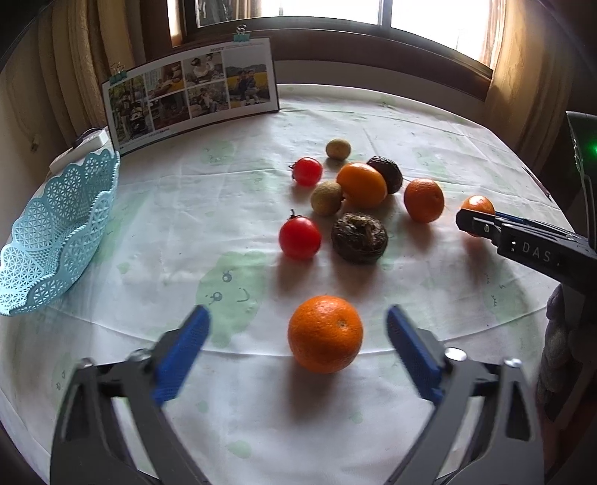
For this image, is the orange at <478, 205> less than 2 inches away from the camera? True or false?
False
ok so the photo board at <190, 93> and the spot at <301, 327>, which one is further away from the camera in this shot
That's the photo board at <190, 93>.
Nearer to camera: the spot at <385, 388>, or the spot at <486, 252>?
It's the spot at <385, 388>.
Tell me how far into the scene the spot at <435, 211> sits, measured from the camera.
Roughly 6.5 inches from the viewpoint.
